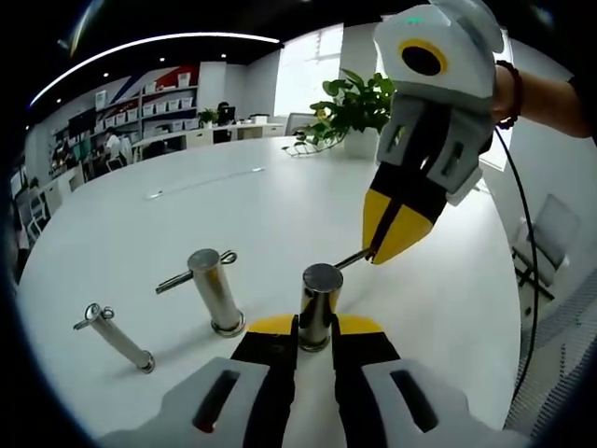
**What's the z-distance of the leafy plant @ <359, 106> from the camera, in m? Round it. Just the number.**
0.58

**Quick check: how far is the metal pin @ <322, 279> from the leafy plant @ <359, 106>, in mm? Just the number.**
675

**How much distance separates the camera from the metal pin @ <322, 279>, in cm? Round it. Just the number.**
9

